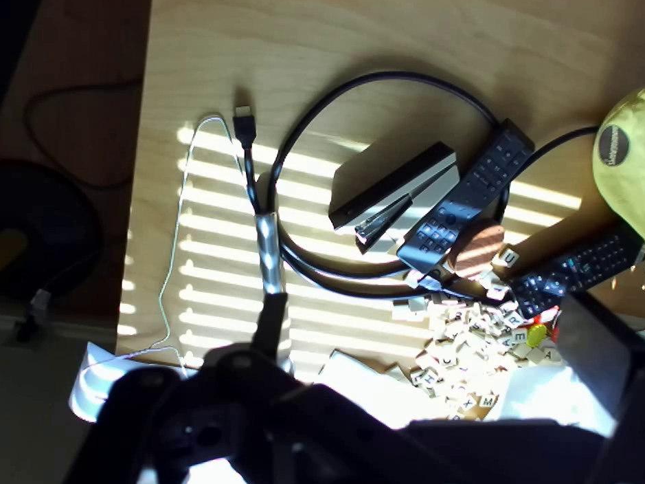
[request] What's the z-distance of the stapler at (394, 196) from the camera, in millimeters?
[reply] 499 mm
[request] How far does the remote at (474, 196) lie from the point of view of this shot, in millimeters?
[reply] 521 mm
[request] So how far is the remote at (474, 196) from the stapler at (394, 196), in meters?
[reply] 0.089 m
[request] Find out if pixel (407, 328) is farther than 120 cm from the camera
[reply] no
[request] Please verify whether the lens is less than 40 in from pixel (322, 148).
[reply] yes
